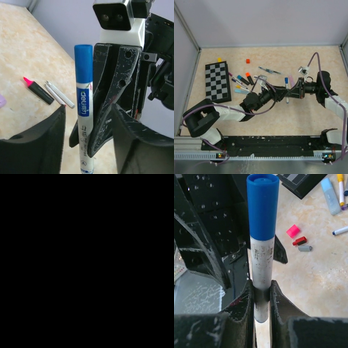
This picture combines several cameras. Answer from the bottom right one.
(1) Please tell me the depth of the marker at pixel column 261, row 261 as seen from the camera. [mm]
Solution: 101 mm
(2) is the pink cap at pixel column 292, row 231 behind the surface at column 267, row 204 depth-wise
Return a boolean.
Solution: True
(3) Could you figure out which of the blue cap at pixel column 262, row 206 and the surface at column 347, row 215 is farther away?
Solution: The surface at column 347, row 215
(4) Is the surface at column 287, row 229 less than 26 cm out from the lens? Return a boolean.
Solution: False
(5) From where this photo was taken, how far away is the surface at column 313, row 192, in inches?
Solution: 17.0 in
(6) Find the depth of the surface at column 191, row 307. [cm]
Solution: 60.5 cm
